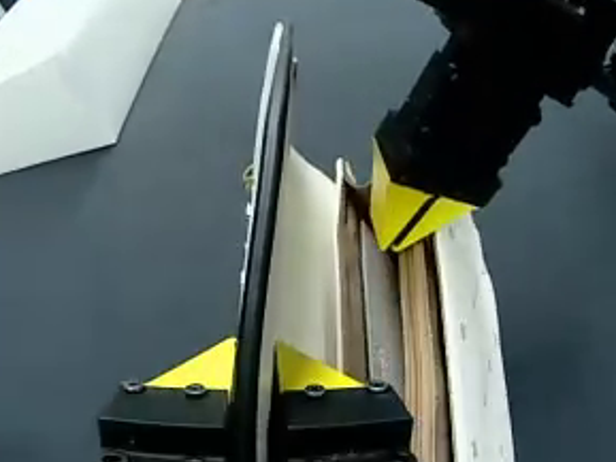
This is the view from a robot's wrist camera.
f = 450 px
Q: Find the difference in distance from the camera, the surface at (52, 86) versus the surface at (578, 303). Tell me briefly.
A: About 17 cm.
Q: Find the difference in distance from the camera, the surface at (103, 137) versus the surface at (568, 258). Tell me briefly.
A: About 22 cm.
Q: Find the difference in distance from the camera, the surface at (39, 245) versus the surface at (533, 448). Tell me briefly.
A: About 22 cm.
Q: What depth does the camera see the surface at (333, 47) at? Tell me briefly.
A: Roughly 51 cm from the viewpoint.
Q: Give an estimate of the distance between the surface at (103, 137) and the surface at (333, 47). Tell me briefly.
A: Looks like 31 cm.
